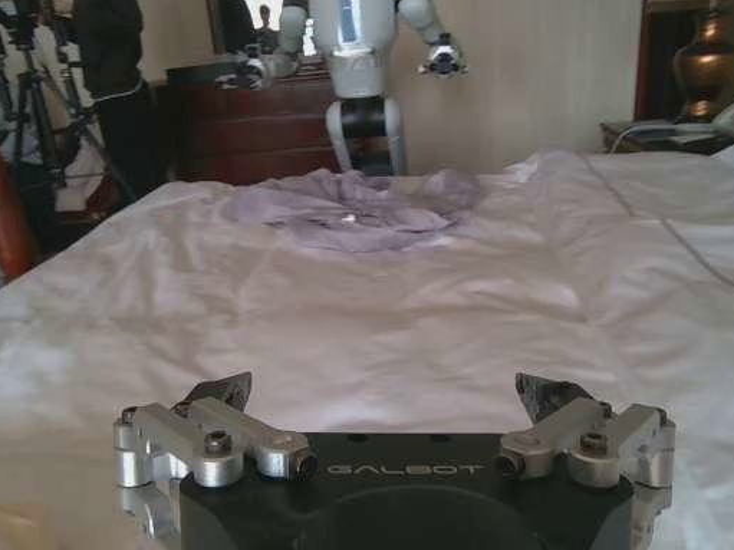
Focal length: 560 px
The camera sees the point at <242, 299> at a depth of 93 centimeters.
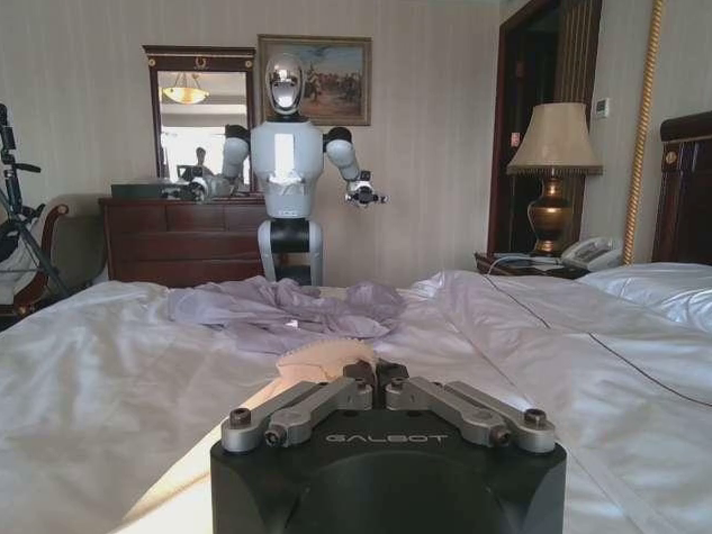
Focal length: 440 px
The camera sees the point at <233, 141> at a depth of 173 centimeters.
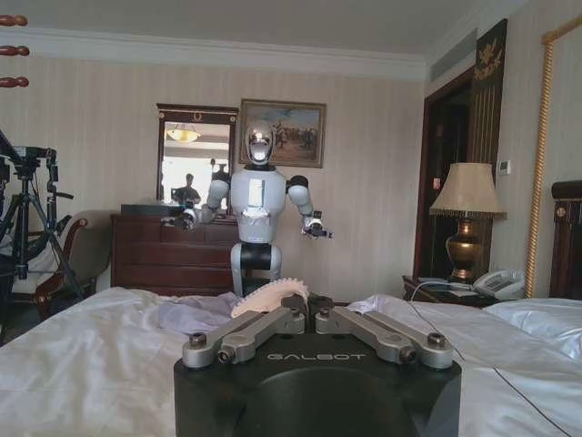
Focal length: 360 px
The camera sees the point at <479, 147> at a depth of 245 centimeters.
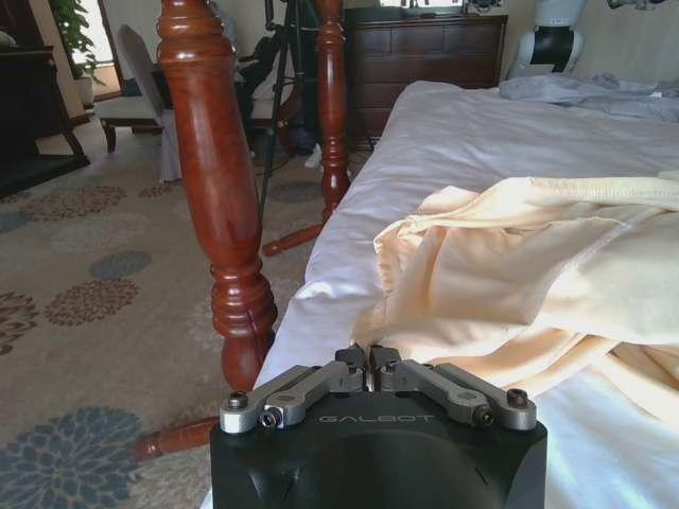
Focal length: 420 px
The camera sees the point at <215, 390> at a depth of 113 centimeters.
